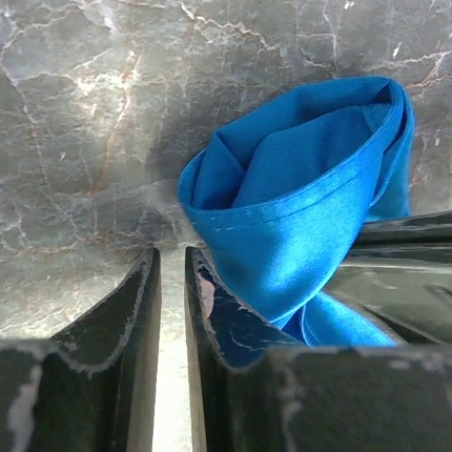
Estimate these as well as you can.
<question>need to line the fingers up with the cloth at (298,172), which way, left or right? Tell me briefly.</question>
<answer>The cloth at (298,172)? right.</answer>
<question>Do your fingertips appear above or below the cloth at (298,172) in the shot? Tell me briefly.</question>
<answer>In the shot, the fingertips are below the cloth at (298,172).</answer>
